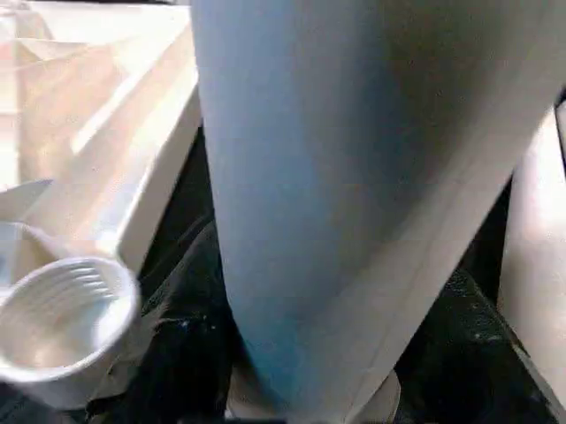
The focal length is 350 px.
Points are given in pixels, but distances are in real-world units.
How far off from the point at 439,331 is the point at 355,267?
29mm

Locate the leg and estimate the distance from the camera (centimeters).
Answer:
(354, 177), 4.3 centimeters

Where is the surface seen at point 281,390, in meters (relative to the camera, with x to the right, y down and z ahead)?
(0.000, 0.039, 0.076)

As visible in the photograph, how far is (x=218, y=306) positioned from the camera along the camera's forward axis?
0.07m

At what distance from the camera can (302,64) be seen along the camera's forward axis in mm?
37

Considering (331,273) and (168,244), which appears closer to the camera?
(331,273)

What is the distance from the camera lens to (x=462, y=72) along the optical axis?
0.04 m

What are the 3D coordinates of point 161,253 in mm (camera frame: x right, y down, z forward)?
(-61, 20, 175)

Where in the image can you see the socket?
(63, 318)

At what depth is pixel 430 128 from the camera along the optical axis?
0.129 ft

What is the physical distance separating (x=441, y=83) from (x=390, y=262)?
2.6 centimetres

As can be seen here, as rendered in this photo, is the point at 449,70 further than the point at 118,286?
No

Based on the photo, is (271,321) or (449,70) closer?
(449,70)

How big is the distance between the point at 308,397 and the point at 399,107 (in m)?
0.06

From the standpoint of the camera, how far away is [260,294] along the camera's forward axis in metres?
0.06

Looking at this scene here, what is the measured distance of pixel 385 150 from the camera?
41 millimetres

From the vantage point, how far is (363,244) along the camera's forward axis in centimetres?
4.9

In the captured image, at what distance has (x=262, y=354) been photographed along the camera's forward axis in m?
0.07

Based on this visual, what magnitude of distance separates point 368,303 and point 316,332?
11 mm
